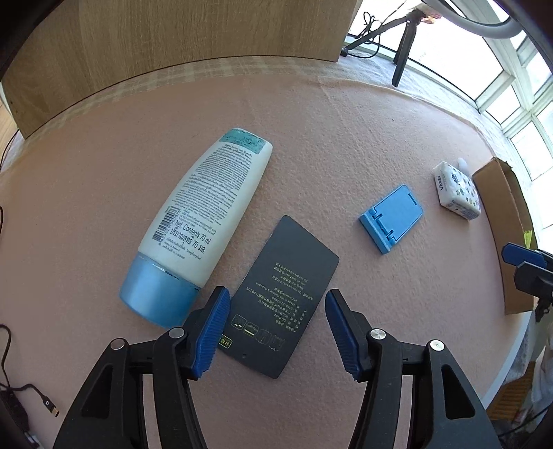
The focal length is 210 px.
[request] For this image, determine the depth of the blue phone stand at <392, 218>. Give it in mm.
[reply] 161 mm.
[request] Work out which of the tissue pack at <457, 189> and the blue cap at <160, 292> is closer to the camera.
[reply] The blue cap.
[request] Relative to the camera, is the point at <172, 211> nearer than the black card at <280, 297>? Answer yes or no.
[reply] Yes.
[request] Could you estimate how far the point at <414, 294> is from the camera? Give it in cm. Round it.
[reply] 15 cm.
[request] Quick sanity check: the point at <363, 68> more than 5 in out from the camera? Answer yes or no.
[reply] Yes.
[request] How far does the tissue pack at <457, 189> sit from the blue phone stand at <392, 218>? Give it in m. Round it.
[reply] 0.11 m.
